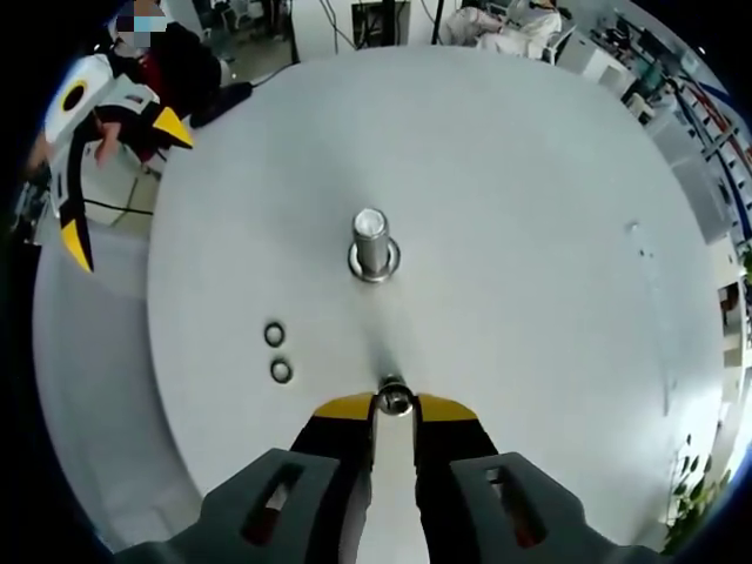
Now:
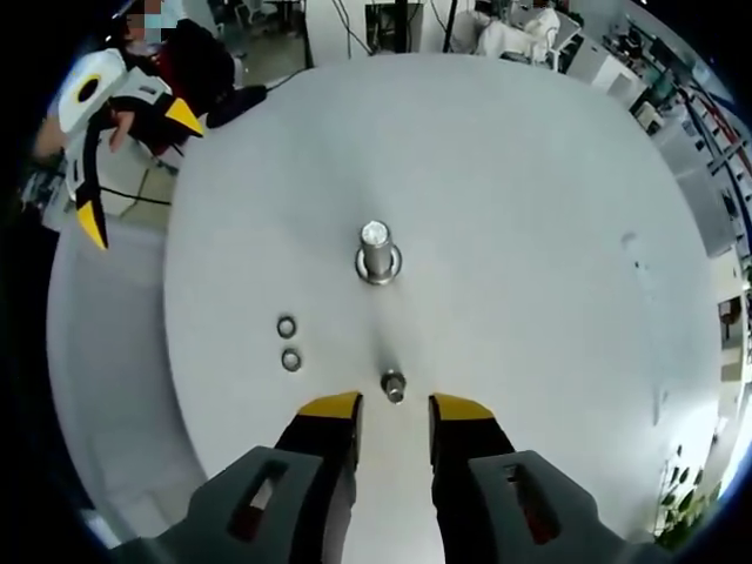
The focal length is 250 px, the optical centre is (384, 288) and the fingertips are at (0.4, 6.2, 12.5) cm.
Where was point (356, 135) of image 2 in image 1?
[345, 128]
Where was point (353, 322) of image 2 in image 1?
[347, 325]
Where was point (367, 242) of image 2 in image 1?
[361, 233]
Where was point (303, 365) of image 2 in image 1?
[294, 376]
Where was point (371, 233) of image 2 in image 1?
[365, 222]
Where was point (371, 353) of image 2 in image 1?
[368, 356]
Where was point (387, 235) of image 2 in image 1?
[383, 224]
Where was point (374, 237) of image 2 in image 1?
[368, 228]
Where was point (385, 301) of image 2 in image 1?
[382, 300]
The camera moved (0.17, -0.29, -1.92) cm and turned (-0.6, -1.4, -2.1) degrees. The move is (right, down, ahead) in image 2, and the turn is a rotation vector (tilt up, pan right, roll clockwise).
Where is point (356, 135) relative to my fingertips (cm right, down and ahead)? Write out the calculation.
Match in image 1: (345, 128)
Lens distortion: too large to triangulate
Depth by eye ≈ 24.6 cm
Right of the camera ≈ -3.2 cm
Down from the camera ≈ -17.4 cm
From the fingertips = (right, down, depth) - fingertips = (-3.2, -17.4, 24.6) - (0.4, 6.2, 12.5) = (-3.6, -23.6, 12.1) cm
Would the fingertips close on that exact spot? no
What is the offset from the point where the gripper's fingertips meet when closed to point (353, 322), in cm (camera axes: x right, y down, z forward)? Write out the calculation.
Match in image 1: (347, 325)
Lens distortion: small
With the camera's turn undone = (347, 325) rotated by (0.6, 1.4, 2.1) degrees = (352, 321)
Disparity in x = 352 - 353 = -1 px, too small to triangulate
Depth by eye ≈ 19.9 cm
Right of the camera = (x - centre x) · depth / focal length = (353 - 384) · 19.9 / 250 = -2.5 cm
Down from the camera = (y - centre y) · depth / focal length = (322 - 288) · 19.9 / 250 = 2.7 cm
From the fingertips = (right, down, depth) - fingertips = (-2.5, 2.7, 19.9) - (0.4, 6.2, 12.5) = (-2.9, -3.5, 7.4) cm
Would the fingertips close on that exact spot? no
